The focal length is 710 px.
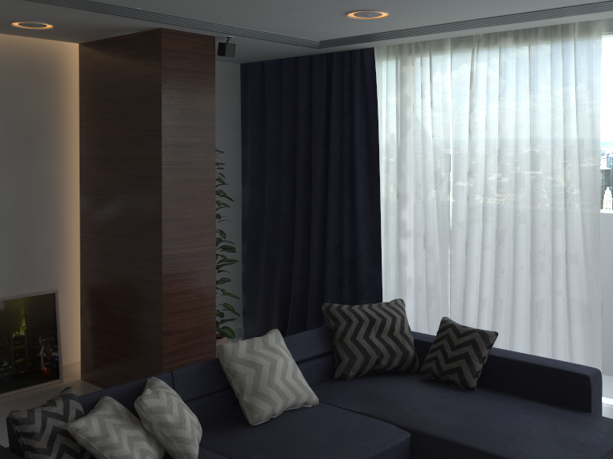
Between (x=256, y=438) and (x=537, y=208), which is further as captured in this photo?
(x=537, y=208)

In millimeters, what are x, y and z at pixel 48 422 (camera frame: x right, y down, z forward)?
(-1053, 784, 3040)

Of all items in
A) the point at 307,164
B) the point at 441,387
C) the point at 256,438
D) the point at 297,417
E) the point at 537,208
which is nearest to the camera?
the point at 256,438

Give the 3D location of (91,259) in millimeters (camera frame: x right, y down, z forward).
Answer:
(-1598, 217, 5393)

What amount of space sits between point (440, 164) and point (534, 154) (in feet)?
2.54

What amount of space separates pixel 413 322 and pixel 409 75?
1909mm

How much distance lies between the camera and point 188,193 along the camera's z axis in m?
4.89

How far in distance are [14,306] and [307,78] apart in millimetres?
2869

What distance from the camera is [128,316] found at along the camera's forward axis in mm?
5095

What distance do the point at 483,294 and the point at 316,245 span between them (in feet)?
5.02

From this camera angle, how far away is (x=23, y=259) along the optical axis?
531cm

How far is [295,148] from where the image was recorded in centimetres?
617

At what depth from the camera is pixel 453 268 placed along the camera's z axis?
522cm

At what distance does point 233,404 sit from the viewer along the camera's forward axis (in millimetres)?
3984

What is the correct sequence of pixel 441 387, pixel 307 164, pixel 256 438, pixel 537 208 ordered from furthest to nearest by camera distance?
pixel 307 164
pixel 537 208
pixel 441 387
pixel 256 438

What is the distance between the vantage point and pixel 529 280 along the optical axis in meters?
4.85

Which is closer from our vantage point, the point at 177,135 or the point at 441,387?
the point at 441,387

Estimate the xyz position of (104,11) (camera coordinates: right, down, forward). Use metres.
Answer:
(-1.17, -1.26, 4.07)

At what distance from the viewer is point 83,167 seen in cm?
539

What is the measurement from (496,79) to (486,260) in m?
1.28

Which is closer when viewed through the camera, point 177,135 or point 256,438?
point 256,438

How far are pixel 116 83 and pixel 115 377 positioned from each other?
6.89 feet

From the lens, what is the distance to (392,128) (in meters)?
5.52
